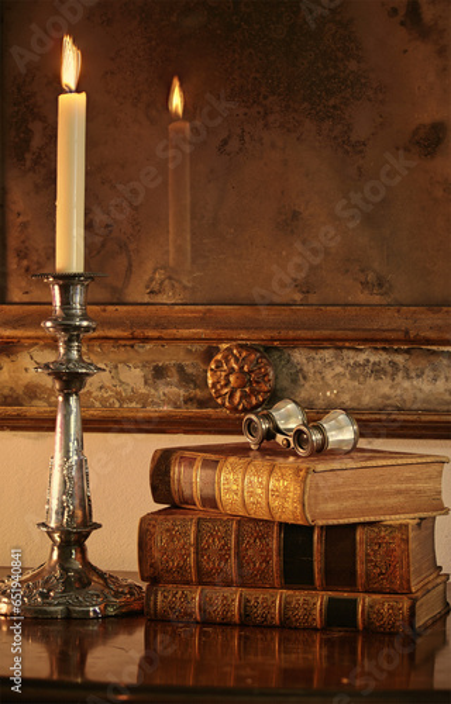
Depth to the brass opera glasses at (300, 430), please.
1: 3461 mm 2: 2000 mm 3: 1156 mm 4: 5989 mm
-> 3
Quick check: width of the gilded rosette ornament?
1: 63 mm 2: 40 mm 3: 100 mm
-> 1
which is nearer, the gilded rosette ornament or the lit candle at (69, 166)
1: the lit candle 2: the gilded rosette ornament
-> 1
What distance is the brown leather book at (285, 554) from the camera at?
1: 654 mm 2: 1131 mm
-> 2
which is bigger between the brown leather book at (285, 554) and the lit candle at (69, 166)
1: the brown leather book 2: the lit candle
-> 1
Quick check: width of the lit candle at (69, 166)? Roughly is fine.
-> 21 mm.
